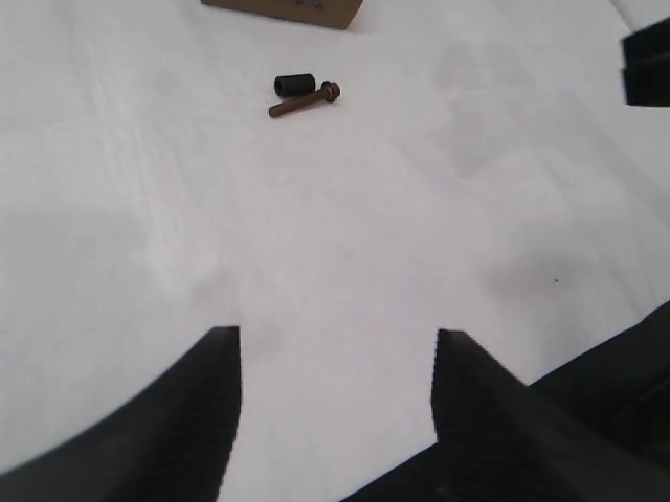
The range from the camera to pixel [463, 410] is ten centimetres.
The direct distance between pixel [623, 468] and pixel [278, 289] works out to thirty-one centimetres.
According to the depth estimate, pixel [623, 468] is seven centimetres from the camera.
